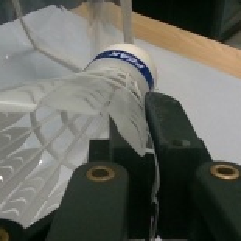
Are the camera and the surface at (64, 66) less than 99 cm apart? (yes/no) yes
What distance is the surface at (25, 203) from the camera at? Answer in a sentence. It's roughly 12 cm from the lens.
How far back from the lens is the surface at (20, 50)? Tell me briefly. 50 cm.
